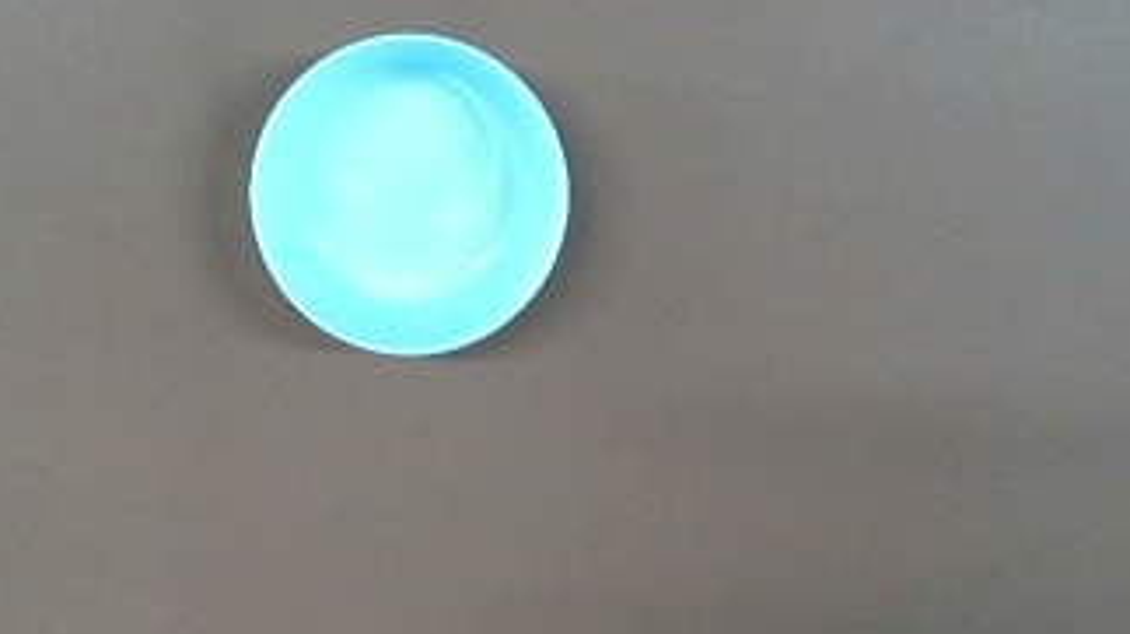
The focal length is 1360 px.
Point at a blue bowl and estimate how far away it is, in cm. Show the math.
Location: (411, 176)
Opposite edges: (411, 36), (411, 355)
Apparent size = 355 − 36 = 319 px
Actual size ≈ 12.3 cm
Depth = focal length × actual size ÷ apparent size = 1360 × 12.3 ÷ 319 = 52.4 cm
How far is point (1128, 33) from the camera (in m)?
0.55
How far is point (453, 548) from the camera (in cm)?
59.9
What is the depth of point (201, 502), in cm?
58.9
